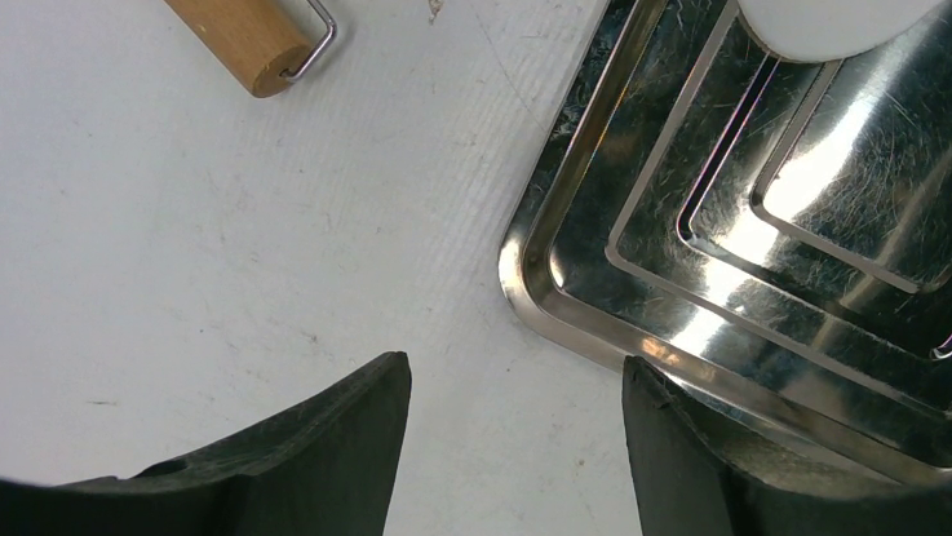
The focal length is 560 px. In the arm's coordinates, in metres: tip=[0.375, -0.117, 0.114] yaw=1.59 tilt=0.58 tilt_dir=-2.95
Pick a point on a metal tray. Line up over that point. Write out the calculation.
Metal tray: pixel (796, 229)
Going straight down, the gripper lands at: (551, 266)
Offset right in the picture ≈ 0.101 m
Offset up in the picture ≈ 0.019 m
Picture right, in the arm's axes = (cos(yaw), sin(yaw)) = (cos(1.59), sin(1.59)) = (-0.019, 1.000)
Picture up, in the arm's axes = (-sin(yaw), cos(yaw)) = (-1.000, -0.019)
Move = offset right × picture right + offset up × picture up = 0.101 × (-0.019, 1.000) + 0.019 × (-1.000, -0.019) = (-0.021, 0.101) m
New position = tip + move = (0.375, -0.117) + (-0.021, 0.101) = (0.354, -0.016) m
Length of the move = √((-0.021)² + 0.101²) = 0.103 m
Lined up before the move (within 0.02 m)? 0.103 ≥ 0.02, so no
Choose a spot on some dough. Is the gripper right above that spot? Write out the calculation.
Dough: pixel (815, 22)
Going straight down, the gripper lands at: (551, 266)
Offset right in the picture ≈ 0.096 m
Offset up in the picture ≈ 0.096 m
Picture right, in the arm's axes = (cos(yaw), sin(yaw)) = (cos(1.59), sin(1.59)) = (-0.019, 1.000)
Picture up, in the arm's axes = (-sin(yaw), cos(yaw)) = (-1.000, -0.019)
Move = offset right × picture right + offset up × picture up = 0.096 × (-0.019, 1.000) + 0.096 × (-1.000, -0.019) = (-0.098, 0.094) m
New position = tip + move = (0.375, -0.117) + (-0.098, 0.094) = (0.277, -0.023) m
Length of the move = √((-0.098)² + 0.094²) = 0.136 m
Lined up (within 0.02 m)? 0.136 ≥ 0.02, so no
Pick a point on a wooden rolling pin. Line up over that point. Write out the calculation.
Wooden rolling pin: pixel (233, 16)
Going straight down, the gripper lands at: (551, 266)
Offset right in the picture ≈ -0.116 m
Offset up in the picture ≈ 0.099 m
Picture right, in the arm's axes = (cos(yaw), sin(yaw)) = (cos(1.59), sin(1.59)) = (-0.019, 1.000)
Picture up, in the arm's axes = (-sin(yaw), cos(yaw)) = (-1.000, -0.019)
Move = offset right × picture right + offset up × picture up = -0.116 × (-0.019, 1.000) + 0.099 × (-1.000, -0.019) = (-0.097, -0.118) m
New position = tip + move = (0.375, -0.117) + (-0.097, -0.118) = (0.278, -0.235) m
Length of the move = √((-0.097)² + (-0.118)²) = 0.153 m
Lined up before the move (within 0.02 m)? 0.153 ≥ 0.02, so no
